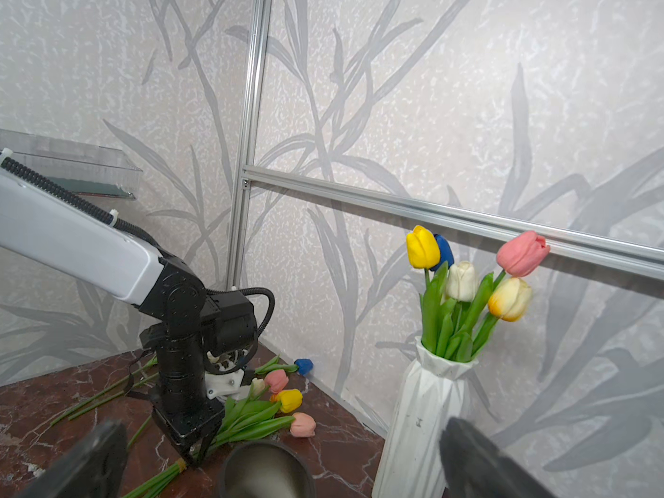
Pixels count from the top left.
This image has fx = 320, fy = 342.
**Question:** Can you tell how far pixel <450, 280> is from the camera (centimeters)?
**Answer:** About 40.7cm.

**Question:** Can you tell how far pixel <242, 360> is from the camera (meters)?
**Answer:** 0.446m.

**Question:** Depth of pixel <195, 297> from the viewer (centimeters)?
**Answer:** The camera is 33.8cm from pixel <195, 297>.

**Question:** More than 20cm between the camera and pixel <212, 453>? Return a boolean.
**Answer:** True

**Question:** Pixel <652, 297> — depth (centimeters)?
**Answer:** 43.8cm.

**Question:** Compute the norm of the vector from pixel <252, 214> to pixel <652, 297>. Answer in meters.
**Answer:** Somewhere around 0.730m.

